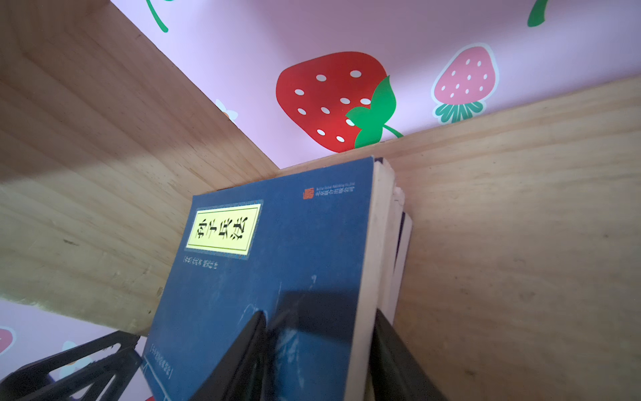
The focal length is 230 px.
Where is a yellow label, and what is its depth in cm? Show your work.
Location: (223, 227)
Endpoints: (220, 252), (226, 207)
Span in pixels = sqrt((226 - 220)^2 + (252 - 207)^2) = 45 px
Actual span ≈ 3.1 cm
Depth = focal length * actual span / span in pixels = 230 * 3.1 / 45 = 15.8 cm
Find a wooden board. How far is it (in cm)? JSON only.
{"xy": [517, 322], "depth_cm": 8.4}
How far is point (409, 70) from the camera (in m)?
0.287
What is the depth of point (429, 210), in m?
0.132
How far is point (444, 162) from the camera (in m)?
0.144
